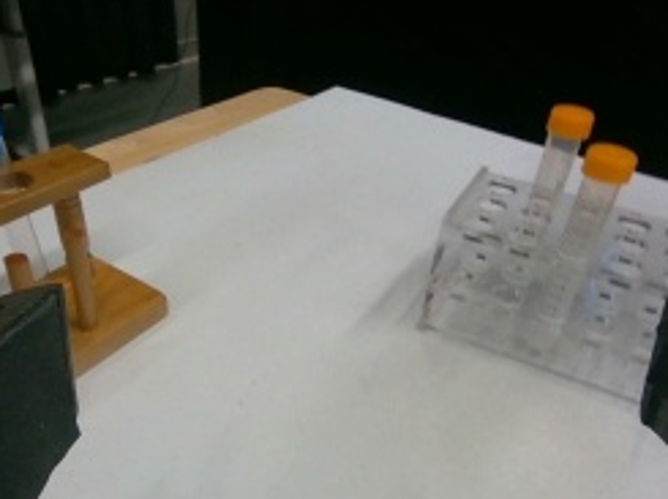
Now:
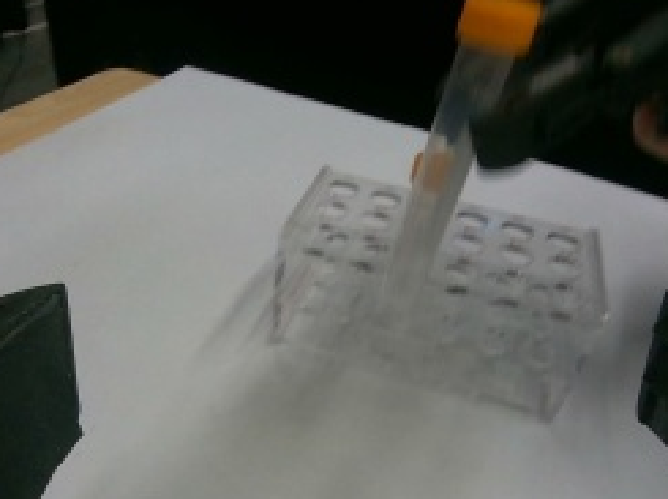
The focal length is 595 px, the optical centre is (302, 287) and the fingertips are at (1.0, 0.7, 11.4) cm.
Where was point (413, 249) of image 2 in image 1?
[570, 248]
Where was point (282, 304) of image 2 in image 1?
[435, 291]
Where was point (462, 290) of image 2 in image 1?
[624, 287]
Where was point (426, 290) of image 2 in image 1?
[585, 284]
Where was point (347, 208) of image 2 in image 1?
[505, 205]
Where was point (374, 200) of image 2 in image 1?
[532, 200]
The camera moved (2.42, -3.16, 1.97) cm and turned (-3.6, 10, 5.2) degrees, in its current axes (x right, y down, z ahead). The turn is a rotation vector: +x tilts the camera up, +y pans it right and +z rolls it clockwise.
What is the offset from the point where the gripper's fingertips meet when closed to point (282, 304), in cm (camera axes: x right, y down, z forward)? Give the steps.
Same point in image 1: (435, 291)
Lens distortion: small
Without the rotation = (435, 291) rotated by (3.6, -10, -5.2) degrees = (327, 247)
Disparity in y = 247 - 304 = -57 px
Pixels from centre = 247 - 287 = -40 px
Depth = (focal length * move down - pixels from centre * move ahead) / disparity = (595 * (-3.16) - (-40) * 1.97) / (-57) = (-1880.2 - (-78.8)) / (-57) = -1801.4 / (-57) = 31.6 cm
Right of the camera = (x - centre x) * depth / focal length = (282 - 302) * 31.6 / 595 = -1.1 cm
Down from the camera = (y - centre y) * depth / focal length = (304 - 287) * 31.6 / 595 = 0.9 cm
Offset = (right, down, depth) - fingertips = (-1.1, 0.9, 31.6) - (1.0, 0.7, 11.4) = (-2.1, 0.2, 20.2) cm
If I closed now, would that point be between the fingertips? no
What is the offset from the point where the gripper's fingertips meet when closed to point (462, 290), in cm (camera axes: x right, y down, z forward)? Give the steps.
Same point in image 1: (624, 287)
Lens distortion: small
Without the rotation = (624, 287) rotated by (3.6, -10, -5.2) degrees = (498, 228)
Disparity in y = 228 - 290 = -62 px
Pixels from centre = 228 - 287 = -59 px
Depth = (focal length * move down - pixels from centre * move ahead) / disparity = (595 * (-3.16) - (-59) * 1.97) / (-62) = (-1880.2 - (-116.23)) / (-62) = -1763.97 / (-62) = 28.5 cm
Right of the camera = (x - centre x) * depth / focal length = (462 - 302) * 28.5 / 595 = 7.7 cm
Down from the camera = (y - centre y) * depth / focal length = (290 - 287) * 28.5 / 595 = 0.1 cm
Offset = (right, down, depth) - fingertips = (7.7, 0.1, 28.5) - (1.0, 0.7, 11.4) = (6.7, -0.6, 17.1) cm
If I closed now, would that point be between the fingertips? no
